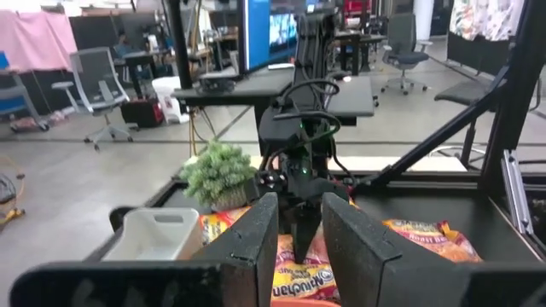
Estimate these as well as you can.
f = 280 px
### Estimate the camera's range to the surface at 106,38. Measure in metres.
Approx. 4.062 metres.

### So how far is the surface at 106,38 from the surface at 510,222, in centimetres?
Approx. 498.3 centimetres.

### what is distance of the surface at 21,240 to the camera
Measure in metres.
Approx. 1.970 metres.

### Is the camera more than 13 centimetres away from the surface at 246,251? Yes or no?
No.

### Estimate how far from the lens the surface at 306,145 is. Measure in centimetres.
Approx. 43.2 centimetres.

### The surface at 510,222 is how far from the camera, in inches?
Approx. 19.3 inches.

